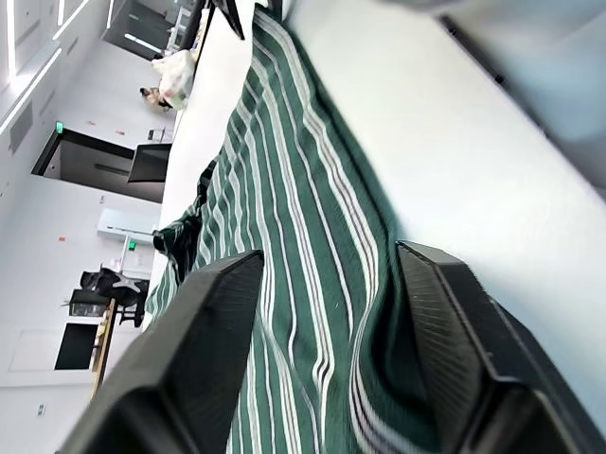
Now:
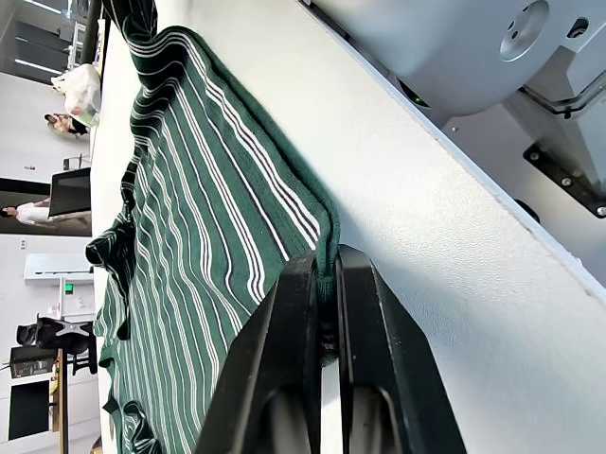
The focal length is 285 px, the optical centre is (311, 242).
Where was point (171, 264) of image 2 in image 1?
hidden
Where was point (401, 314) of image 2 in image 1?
on the gripper
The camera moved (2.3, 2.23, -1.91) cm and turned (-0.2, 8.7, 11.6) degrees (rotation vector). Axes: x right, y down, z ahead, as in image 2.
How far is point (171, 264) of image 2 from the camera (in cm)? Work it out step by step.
Same point in image 1: hidden, so can't triangulate
Estimated depth ≈ 22.3 cm
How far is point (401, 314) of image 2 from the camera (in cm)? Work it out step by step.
Same point in image 1: it moves with the camera, so can't triangulate
Estimated depth ≈ 6.6 cm
